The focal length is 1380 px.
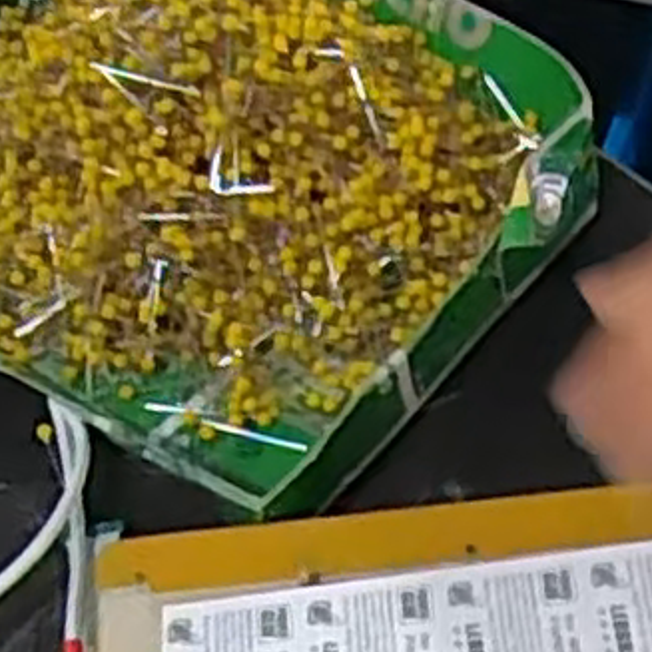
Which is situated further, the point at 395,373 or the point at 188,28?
the point at 188,28

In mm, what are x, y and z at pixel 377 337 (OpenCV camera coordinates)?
(19, 4, 492)

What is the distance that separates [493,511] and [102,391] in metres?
0.157

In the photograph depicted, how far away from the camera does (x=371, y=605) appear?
0.399 metres

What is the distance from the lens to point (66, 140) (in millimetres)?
522

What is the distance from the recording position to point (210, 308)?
0.501 meters

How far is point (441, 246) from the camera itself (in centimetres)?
50.0

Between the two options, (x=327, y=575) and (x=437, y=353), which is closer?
(x=327, y=575)

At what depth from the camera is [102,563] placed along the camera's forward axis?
1.400 feet

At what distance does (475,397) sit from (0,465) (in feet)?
0.559

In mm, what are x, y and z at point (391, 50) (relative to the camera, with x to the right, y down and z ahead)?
(25, -104, 534)

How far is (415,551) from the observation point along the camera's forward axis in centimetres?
41.3

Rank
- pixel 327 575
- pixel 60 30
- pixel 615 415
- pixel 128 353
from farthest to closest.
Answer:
pixel 60 30 → pixel 128 353 → pixel 327 575 → pixel 615 415

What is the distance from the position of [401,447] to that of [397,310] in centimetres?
5.3

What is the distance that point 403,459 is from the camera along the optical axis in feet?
1.542

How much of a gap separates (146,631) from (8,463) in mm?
113

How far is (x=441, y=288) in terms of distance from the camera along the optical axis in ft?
1.622

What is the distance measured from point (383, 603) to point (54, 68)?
0.253m

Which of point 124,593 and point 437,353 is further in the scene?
point 437,353

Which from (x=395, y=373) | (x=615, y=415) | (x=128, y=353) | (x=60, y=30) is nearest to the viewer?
(x=615, y=415)

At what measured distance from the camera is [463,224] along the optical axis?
50.3 centimetres

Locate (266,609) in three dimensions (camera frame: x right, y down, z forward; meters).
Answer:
(-0.018, 0.084, 0.403)
